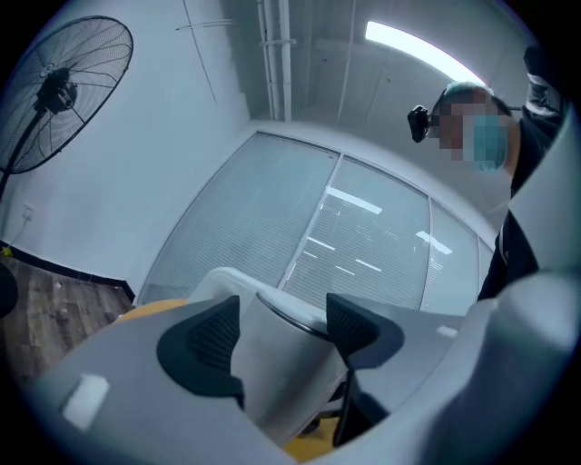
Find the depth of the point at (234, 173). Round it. 50 inches
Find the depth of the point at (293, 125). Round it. 62 inches
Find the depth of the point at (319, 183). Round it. 47 inches
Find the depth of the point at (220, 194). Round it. 47 inches
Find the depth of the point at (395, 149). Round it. 56 inches
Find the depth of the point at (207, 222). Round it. 43 inches
